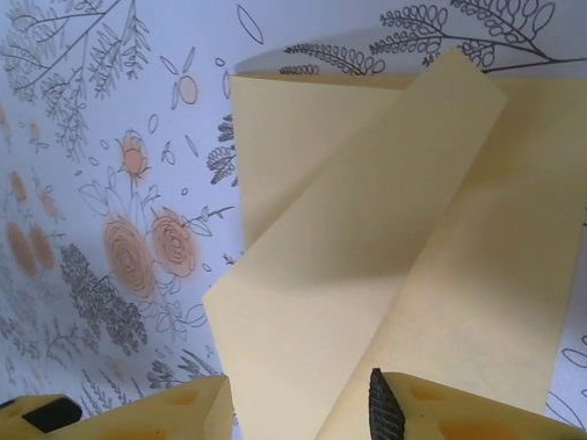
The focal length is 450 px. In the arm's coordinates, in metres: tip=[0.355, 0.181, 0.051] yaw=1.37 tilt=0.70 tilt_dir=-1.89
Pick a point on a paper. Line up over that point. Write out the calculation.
Paper: at (313, 286)
Where the gripper would land: (384, 323)
Offset right in the picture: about -0.021 m
Offset up in the picture: about 0.006 m
Picture right, in the arm's axes = (cos(yaw), sin(yaw)) = (cos(1.37), sin(1.37)) = (0.199, 0.980)
Picture up, in the arm's axes = (-sin(yaw), cos(yaw)) = (-0.980, 0.199)
Move = offset right * picture right + offset up * picture up = -0.021 * (0.199, 0.980) + 0.006 * (-0.980, 0.199) = (-0.010, -0.019) m
New position = tip + move = (0.355, 0.181) + (-0.010, -0.019) = (0.345, 0.162) m
Length of the move = sqrt((-0.010)^2 + (-0.019)^2) = 0.021 m
Already lined up (within 0.02 m)? 0.021 >= 0.02, so no
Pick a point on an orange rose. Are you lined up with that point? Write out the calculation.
Orange rose: at (172, 236)
Where the gripper would land: (384, 323)
Offset right in the picture: about -0.098 m
Offset up in the picture: about -0.003 m
Picture right, in the arm's axes = (cos(yaw), sin(yaw)) = (cos(1.37), sin(1.37)) = (0.199, 0.980)
Picture up, in the arm's axes = (-sin(yaw), cos(yaw)) = (-0.980, 0.199)
Move = offset right * picture right + offset up * picture up = -0.098 * (0.199, 0.980) + (-0.003) * (-0.980, 0.199) = (-0.017, -0.097) m
New position = tip + move = (0.355, 0.181) + (-0.017, -0.097) = (0.338, 0.084) m
Length of the move = sqrt((-0.017)^2 + (-0.097)^2) = 0.098 m
Lined up (within 0.02 m)? 0.098 >= 0.02, so no
